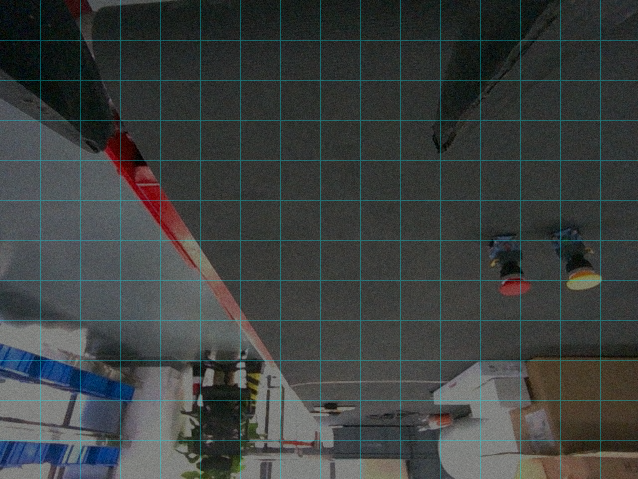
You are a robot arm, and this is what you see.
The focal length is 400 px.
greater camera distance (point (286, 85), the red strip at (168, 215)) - the red strip at (168, 215)
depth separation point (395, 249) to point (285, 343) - 45 cm
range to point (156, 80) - 36 cm
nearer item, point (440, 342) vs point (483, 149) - point (483, 149)
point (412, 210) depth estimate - 52 cm
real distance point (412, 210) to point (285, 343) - 66 cm
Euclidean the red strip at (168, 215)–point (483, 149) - 40 cm
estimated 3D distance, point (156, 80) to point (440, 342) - 93 cm
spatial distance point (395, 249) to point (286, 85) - 33 cm
